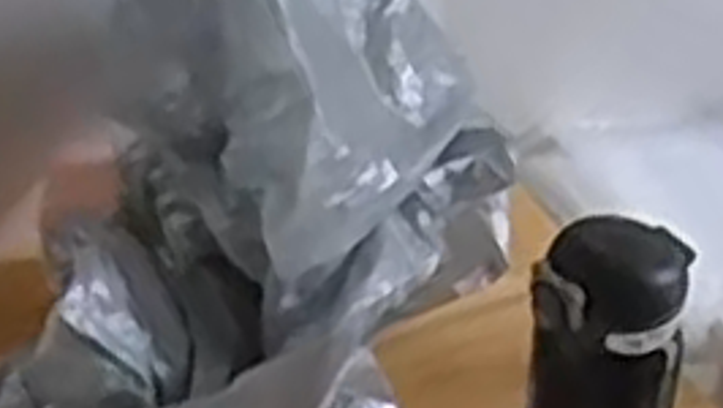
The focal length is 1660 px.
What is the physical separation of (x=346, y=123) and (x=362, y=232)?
5.1 cm

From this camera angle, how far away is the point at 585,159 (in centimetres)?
114.2

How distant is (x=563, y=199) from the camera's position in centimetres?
111.5

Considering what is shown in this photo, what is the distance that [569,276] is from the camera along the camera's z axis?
2.217ft

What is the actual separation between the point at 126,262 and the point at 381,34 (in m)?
0.19

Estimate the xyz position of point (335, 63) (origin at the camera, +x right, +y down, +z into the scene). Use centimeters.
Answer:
(-1.2, -6.6, 79.2)

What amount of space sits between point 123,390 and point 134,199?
0.20m

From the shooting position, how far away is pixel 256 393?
0.73 meters

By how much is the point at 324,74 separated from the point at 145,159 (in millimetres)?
160

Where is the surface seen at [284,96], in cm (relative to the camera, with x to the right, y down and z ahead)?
(-3.5, -4.8, 75.4)

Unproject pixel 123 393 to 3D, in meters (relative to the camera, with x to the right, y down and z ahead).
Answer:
(-0.105, 0.084, 0.736)

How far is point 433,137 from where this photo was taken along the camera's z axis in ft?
2.74

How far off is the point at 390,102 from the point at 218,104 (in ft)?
0.28

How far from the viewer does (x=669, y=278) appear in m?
0.68

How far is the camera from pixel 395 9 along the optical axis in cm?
86.6

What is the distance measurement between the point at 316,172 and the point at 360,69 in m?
0.09

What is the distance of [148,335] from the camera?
756 mm

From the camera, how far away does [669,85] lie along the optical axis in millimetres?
1306
